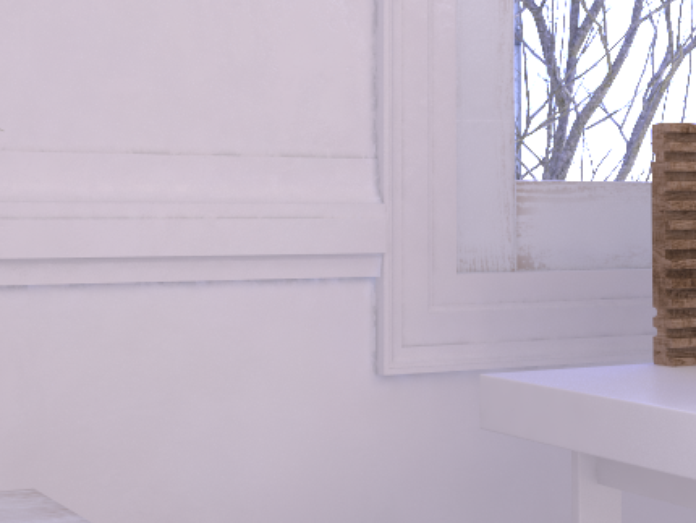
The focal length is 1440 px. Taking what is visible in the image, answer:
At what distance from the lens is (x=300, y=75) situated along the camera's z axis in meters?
1.55

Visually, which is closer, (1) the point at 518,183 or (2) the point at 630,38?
(1) the point at 518,183

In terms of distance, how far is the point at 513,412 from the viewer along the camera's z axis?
129 cm

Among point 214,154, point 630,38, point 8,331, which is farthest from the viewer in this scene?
point 630,38

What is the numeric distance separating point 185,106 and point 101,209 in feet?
0.48

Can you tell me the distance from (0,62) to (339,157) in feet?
1.27

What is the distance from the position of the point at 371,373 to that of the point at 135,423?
28cm

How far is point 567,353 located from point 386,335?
0.83ft

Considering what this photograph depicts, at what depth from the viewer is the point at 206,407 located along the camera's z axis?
1.51 meters

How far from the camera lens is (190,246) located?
57.8 inches

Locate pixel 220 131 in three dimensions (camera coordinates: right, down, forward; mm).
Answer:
(-134, -137, 1506)

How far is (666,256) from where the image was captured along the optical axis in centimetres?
140

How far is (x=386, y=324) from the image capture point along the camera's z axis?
1589 millimetres

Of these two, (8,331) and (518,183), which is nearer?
(8,331)

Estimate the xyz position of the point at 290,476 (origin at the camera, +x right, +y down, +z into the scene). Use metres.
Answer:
(-0.06, 0.23, 1.56)

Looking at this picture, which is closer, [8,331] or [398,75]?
[8,331]

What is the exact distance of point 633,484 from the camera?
130 centimetres

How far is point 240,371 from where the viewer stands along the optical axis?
1.53m

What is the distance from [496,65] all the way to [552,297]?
0.28 metres

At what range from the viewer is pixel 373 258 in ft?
5.19

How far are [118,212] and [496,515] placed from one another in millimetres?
584

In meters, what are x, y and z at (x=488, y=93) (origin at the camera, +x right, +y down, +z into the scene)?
(0.17, -0.20, 1.71)

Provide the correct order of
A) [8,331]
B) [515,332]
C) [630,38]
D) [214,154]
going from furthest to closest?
[630,38]
[515,332]
[214,154]
[8,331]
